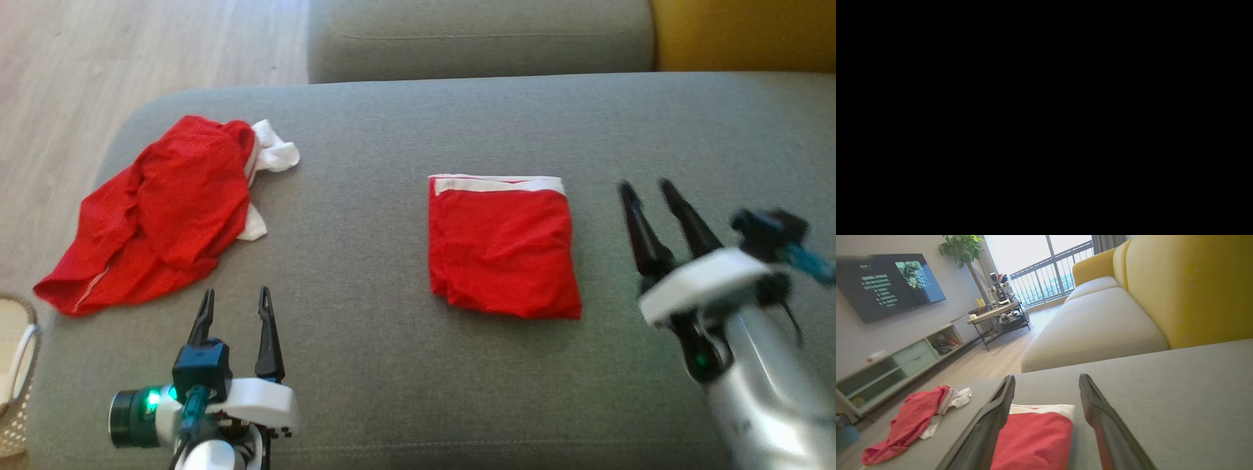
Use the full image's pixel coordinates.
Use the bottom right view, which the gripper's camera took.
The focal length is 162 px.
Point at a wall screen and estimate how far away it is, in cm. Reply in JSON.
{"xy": [887, 284], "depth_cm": 185.6}
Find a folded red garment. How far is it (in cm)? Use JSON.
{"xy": [1034, 441], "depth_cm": 18.5}
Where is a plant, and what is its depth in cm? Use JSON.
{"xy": [961, 246], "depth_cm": 276.2}
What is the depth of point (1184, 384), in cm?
24.7
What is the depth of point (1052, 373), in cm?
41.6
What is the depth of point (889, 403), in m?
1.78
